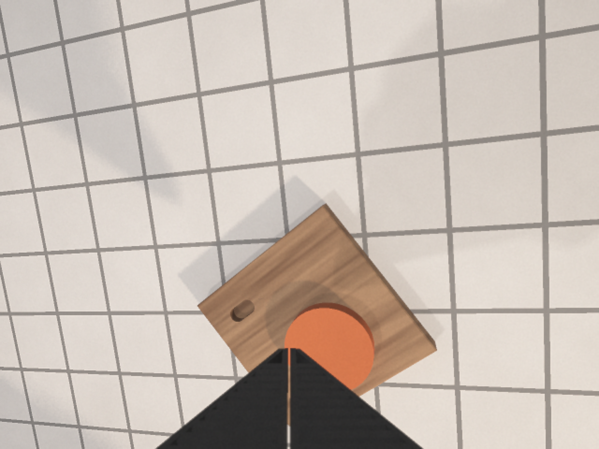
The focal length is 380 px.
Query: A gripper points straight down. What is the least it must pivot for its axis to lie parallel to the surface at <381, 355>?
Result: ~90°.
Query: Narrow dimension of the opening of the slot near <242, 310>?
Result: ~0.3 inches.
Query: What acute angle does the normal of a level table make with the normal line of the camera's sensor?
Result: ~17°.
